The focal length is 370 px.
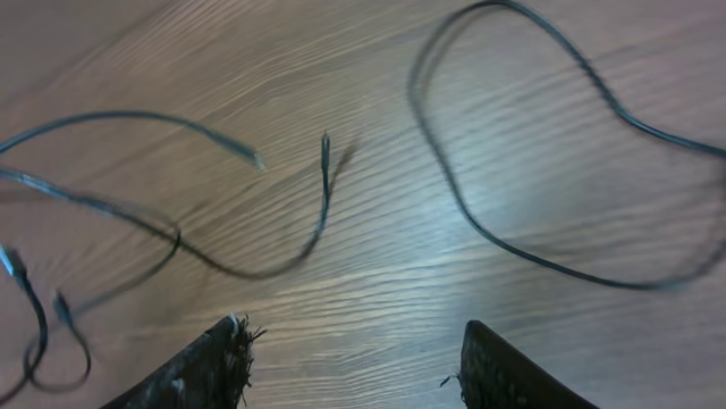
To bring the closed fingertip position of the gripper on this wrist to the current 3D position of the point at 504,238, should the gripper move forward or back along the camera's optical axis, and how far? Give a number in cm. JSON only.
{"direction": "forward", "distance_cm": 21.9}

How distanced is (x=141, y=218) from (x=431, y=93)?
372mm

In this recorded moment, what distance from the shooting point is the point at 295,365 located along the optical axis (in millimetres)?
373

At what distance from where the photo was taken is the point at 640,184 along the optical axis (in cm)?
28.3

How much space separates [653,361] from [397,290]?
20.2 cm

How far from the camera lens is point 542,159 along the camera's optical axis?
307 millimetres

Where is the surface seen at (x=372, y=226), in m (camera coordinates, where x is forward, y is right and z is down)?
(0.353, 0.012, 0.023)

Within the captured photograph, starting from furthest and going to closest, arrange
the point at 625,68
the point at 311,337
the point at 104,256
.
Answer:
the point at 104,256 > the point at 311,337 > the point at 625,68

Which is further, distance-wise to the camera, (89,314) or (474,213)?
(89,314)

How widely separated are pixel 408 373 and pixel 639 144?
27.0 cm

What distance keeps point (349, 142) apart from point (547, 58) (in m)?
0.188

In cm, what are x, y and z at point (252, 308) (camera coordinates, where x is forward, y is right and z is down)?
(39.2, -11.4, 11.3)

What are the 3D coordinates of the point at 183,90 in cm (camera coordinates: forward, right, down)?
(43.8, -21.1, -13.4)

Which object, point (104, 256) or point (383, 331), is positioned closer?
point (383, 331)

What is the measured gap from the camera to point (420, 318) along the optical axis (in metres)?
0.334

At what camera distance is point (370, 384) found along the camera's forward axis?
1.136 feet

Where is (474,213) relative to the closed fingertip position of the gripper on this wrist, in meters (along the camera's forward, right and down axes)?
(0.228, 0.101, -0.026)

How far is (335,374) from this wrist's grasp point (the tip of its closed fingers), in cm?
29.6

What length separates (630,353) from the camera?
0.280 meters

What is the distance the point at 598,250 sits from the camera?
290 mm

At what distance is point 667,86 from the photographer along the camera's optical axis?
280 mm

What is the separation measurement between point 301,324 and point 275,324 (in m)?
0.031

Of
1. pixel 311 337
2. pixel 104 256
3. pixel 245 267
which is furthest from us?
pixel 104 256

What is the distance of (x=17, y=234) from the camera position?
1.728ft

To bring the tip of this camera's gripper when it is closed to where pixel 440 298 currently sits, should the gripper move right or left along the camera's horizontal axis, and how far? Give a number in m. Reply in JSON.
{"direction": "right", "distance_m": 0.073}

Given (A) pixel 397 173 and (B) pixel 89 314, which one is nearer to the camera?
(A) pixel 397 173

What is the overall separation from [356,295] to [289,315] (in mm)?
77
